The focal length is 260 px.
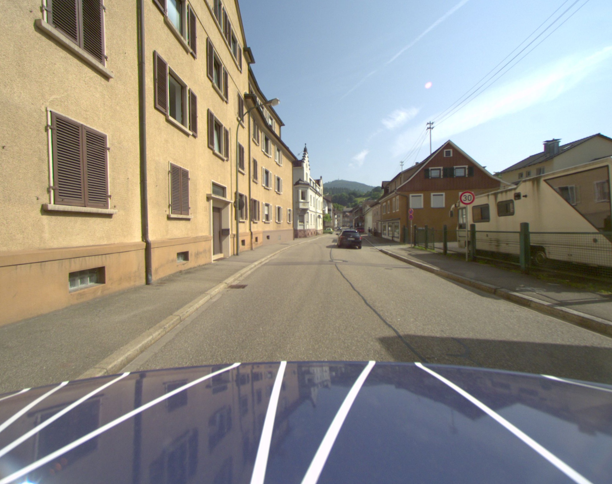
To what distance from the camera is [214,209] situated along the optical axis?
37.5 feet

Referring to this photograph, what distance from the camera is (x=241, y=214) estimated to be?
15402 mm

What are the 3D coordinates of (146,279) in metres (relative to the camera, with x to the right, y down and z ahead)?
(-3.95, 0.91, 6.17)

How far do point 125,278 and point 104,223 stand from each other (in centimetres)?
133

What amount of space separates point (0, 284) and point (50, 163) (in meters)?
1.98

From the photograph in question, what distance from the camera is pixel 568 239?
718 cm

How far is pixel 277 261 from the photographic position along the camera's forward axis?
13.3 metres

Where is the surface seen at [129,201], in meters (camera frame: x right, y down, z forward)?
(-4.13, -0.93, 5.71)

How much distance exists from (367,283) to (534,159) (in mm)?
43344

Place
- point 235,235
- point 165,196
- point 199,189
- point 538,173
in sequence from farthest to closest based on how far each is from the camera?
point 538,173
point 235,235
point 199,189
point 165,196

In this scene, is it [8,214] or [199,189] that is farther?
[199,189]

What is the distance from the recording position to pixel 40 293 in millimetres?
3740

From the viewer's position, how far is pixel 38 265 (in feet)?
12.1

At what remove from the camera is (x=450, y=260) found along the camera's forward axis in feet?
42.4

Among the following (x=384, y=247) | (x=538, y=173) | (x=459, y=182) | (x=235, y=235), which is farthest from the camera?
(x=538, y=173)

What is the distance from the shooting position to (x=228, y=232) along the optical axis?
40.7 ft

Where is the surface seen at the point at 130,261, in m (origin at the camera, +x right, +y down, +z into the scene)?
(-4.05, 0.45, 5.71)

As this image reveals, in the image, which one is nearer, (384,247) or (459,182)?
(384,247)

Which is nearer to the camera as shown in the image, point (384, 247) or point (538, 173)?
point (384, 247)

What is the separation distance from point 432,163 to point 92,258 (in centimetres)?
2766

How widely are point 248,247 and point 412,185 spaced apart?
18.1 metres

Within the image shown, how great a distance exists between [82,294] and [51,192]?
78.0 inches

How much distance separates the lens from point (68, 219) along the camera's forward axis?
4.12 meters
